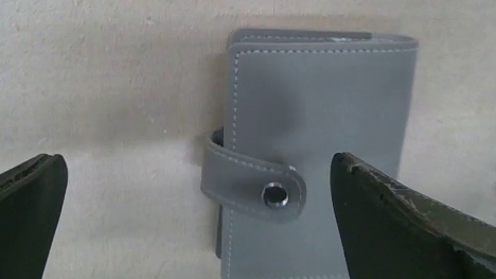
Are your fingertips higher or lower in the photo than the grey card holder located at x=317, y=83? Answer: lower
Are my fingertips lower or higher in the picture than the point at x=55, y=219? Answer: higher
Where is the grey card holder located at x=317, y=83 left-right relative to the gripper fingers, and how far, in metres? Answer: right: 0.044
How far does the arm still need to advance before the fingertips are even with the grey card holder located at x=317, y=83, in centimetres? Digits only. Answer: 3.5
